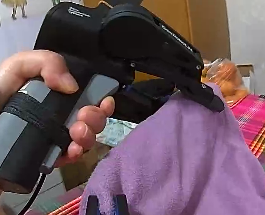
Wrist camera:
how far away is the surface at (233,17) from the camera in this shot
145.0 cm.
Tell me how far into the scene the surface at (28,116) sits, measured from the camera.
12.9 cm.
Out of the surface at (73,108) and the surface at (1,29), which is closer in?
The surface at (73,108).
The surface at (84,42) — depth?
15.7 cm.
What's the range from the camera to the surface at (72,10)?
15.6 cm.
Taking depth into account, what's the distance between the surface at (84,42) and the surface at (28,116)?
6.4 cm.
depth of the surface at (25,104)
13.1 cm.
